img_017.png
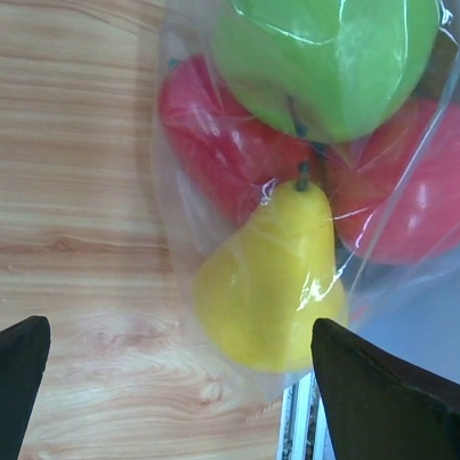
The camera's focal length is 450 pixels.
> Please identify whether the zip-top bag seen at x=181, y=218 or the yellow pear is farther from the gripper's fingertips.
The zip-top bag
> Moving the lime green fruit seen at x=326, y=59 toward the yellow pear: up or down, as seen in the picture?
Down
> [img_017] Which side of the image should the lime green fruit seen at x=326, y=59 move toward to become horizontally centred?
Left
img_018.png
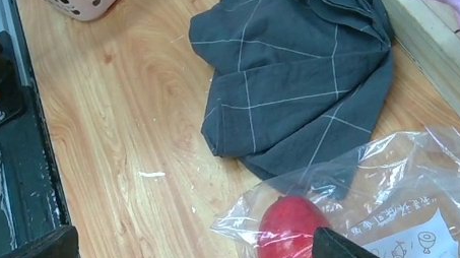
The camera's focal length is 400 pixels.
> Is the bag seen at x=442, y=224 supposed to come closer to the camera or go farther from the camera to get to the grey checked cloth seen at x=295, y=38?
Farther
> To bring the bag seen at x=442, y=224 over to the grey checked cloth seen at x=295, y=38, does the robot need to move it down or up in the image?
Up
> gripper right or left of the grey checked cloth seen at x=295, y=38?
Left
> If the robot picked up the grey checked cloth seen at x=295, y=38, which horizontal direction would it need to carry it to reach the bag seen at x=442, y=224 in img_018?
Right
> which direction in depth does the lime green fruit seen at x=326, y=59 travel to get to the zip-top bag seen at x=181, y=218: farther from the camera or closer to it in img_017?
Farther
